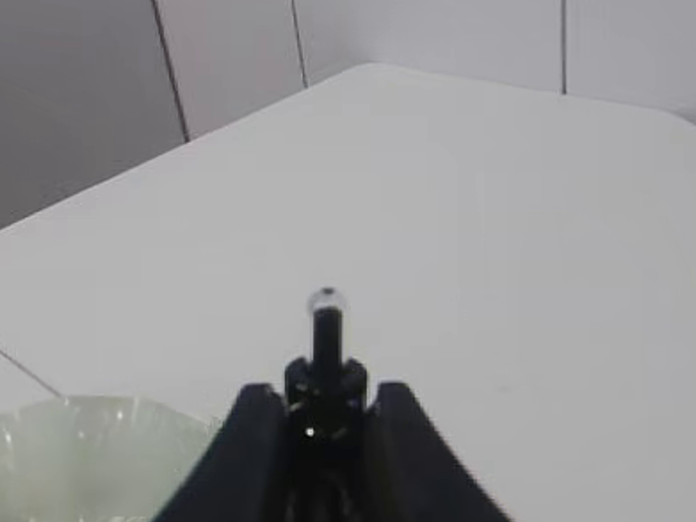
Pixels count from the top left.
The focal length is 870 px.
<question>Distance of point (x=538, y=122) from the lens, in metres? Round it. Return JSON.</question>
<answer>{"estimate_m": 0.87}</answer>
<question>please estimate depth for point (x=182, y=268)
In metres, please. Round it. Return JSON.</question>
<answer>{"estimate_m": 0.71}</answer>
<question>Which lies at the greater depth: point (x=317, y=9) or point (x=513, y=89)? Return JSON.</question>
<answer>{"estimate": "point (x=317, y=9)"}</answer>
<question>Which is at less depth: point (x=276, y=278) or point (x=474, y=405)? Return JSON.</question>
<answer>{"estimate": "point (x=474, y=405)"}</answer>
<question>Given 0.2 meters, is point (x=80, y=396) nearer the camera than that? Return JSON.</question>
<answer>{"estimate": false}</answer>
